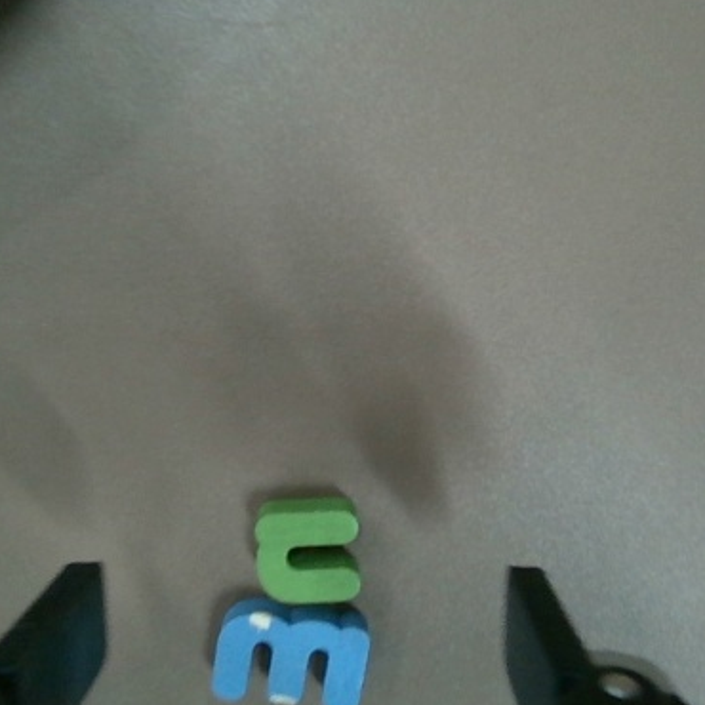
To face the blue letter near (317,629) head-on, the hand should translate 0 centimeters right and 1 centimeter down.
